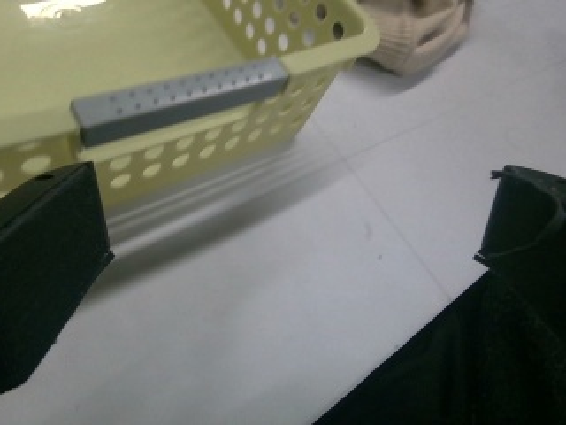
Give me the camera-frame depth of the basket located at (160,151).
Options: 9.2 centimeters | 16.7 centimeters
16.7 centimeters
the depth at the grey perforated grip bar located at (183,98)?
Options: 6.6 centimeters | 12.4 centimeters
12.4 centimeters
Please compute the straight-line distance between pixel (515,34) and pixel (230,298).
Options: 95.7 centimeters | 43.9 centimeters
43.9 centimeters
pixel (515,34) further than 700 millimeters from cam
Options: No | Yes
No
